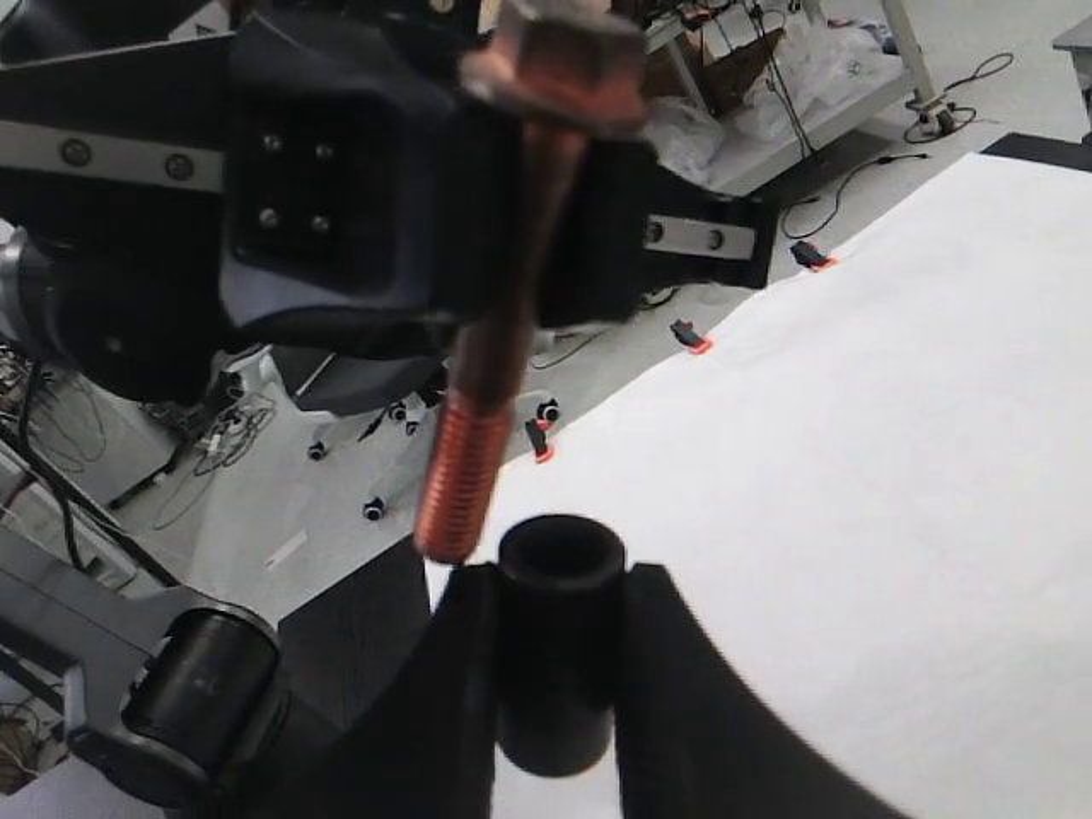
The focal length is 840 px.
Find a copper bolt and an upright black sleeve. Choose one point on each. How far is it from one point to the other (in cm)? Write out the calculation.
Copper bolt: at (505, 292), depth ≈ 10.2 cm
Upright black sleeve: at (562, 657), depth ≈ 10.4 cm
Gap in the image plane ≈ 4.5 cm
Depth gap = 10.4 - 10.2 = 0.2 cm
Distance = √(gap in the image plane² + depth gap²) = √(4.5² + 0.2²) = 4.5 cm
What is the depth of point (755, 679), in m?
0.455
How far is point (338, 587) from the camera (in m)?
0.781
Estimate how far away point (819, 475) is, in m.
0.549
